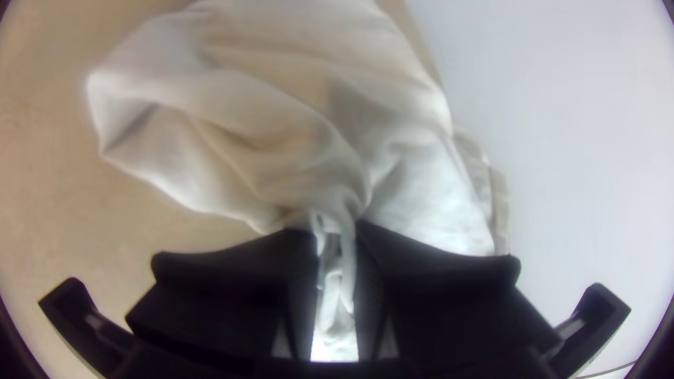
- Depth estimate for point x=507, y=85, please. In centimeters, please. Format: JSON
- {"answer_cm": 35.3}
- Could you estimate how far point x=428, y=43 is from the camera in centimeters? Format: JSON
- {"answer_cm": 44.3}
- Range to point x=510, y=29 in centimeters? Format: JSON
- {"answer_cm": 31.3}
